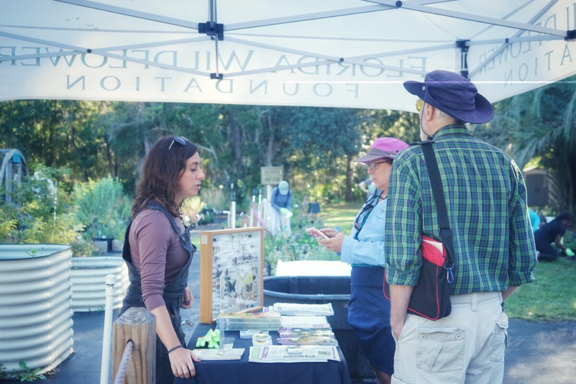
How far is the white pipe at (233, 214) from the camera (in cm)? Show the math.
Edge pixels: (233, 200), (233, 228)
Real size ~ 26.7 cm
Apparent size = 228 - 200 = 28 px
Focal length ~ 520 px
Distance = focal length * real size / apparent size = 520 * 26.7 / 28 = 495.9 cm
